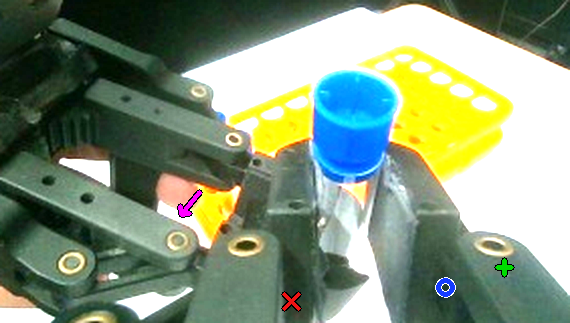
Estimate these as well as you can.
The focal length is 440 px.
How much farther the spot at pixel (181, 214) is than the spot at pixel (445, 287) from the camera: 26.3 cm.
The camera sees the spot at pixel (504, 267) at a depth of 6.4 cm.
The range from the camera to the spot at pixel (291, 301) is 8.4 cm.
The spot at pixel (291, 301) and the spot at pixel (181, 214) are 26.8 cm apart.
